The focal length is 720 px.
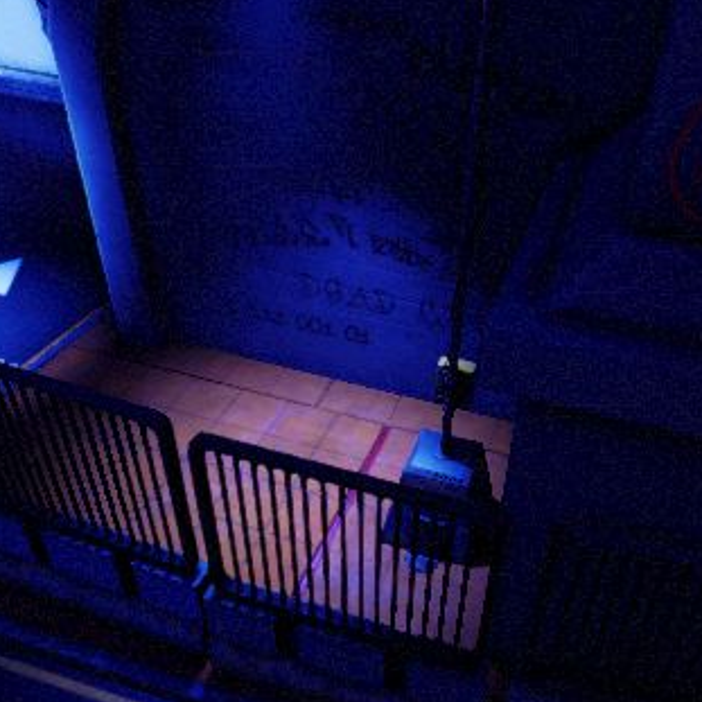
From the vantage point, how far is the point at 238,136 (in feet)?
28.8

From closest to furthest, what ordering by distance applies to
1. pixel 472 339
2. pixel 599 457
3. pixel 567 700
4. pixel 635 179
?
pixel 635 179
pixel 599 457
pixel 567 700
pixel 472 339

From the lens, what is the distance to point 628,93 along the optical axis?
6715 mm

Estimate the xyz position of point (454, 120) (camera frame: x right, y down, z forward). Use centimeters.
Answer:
(116, -246, 759)

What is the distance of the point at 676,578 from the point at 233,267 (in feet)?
22.2

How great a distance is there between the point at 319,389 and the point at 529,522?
195 inches

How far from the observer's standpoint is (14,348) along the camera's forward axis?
11.4 metres

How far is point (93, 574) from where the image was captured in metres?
7.19

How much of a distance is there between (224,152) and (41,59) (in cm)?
406

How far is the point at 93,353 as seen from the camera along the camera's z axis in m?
11.0

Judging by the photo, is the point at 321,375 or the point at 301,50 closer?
the point at 301,50

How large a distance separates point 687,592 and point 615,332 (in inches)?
100.0

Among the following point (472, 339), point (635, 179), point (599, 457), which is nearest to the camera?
point (635, 179)

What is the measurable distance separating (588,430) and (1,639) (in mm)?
5988

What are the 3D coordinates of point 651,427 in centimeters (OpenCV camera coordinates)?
(195, 49, 442)

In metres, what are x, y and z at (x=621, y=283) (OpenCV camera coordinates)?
(1.76, -0.44, 4.44)

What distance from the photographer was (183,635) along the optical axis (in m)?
6.99

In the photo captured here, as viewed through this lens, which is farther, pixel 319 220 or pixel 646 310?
pixel 319 220

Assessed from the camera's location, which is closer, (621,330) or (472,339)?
(621,330)

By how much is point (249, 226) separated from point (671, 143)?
6.26 meters

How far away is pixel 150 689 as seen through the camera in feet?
22.9

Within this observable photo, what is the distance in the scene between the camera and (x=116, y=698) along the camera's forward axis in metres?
7.04

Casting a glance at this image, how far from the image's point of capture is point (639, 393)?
430cm
